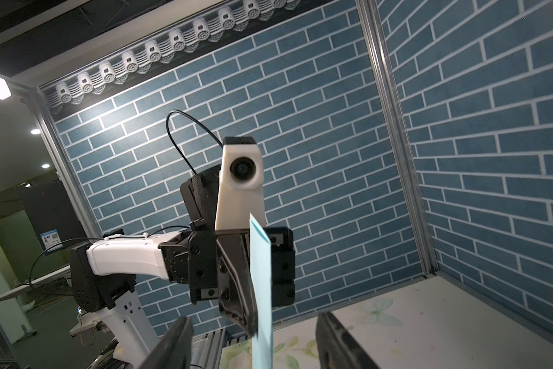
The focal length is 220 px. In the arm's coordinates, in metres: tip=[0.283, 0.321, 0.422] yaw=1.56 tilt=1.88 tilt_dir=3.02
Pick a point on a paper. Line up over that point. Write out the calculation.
Paper: at (261, 282)
Going straight down, the gripper lands: below the picture
Gap right in the picture ≈ 0.008 m
Gap up in the picture ≈ 0.025 m
Picture right, in the arm's axes = (cos(yaw), sin(yaw)) = (cos(1.56), sin(1.56)) = (0.011, 1.000)
Picture up, in the arm's axes = (-sin(yaw), cos(yaw)) = (-1.000, 0.011)
Move = gap right × picture right + gap up × picture up = 0.008 × (0.011, 1.000) + 0.025 × (-1.000, 0.011) = (-0.025, 0.008) m
Target = tip + move = (0.283, 0.321) + (-0.025, 0.008) = (0.258, 0.329) m
Length of the move = √((-0.025)² + 0.008²) = 0.026 m
Lined up before the move (within 0.02 m)? 0.026 ≥ 0.02, so no
